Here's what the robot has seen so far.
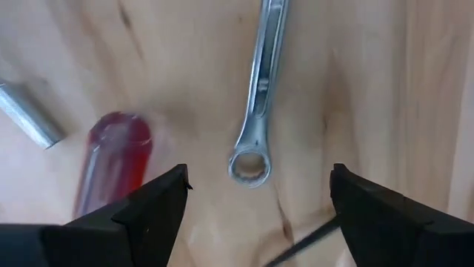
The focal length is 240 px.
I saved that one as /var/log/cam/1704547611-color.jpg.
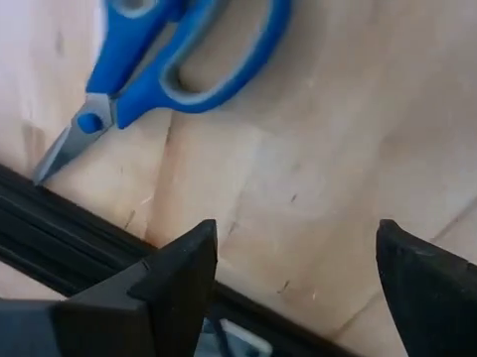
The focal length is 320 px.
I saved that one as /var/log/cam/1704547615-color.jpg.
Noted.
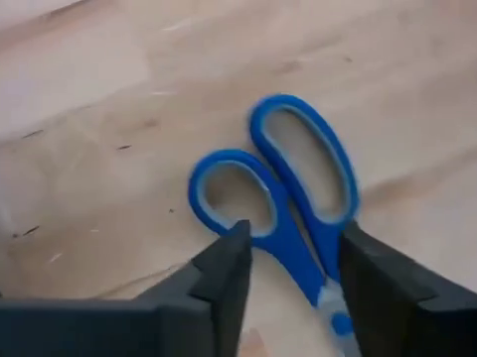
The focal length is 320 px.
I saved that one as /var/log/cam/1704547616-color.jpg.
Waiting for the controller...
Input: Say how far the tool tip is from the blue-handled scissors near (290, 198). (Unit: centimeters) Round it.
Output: 6 centimetres
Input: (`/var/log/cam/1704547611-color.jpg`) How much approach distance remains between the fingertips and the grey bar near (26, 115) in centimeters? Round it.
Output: 1 centimetre
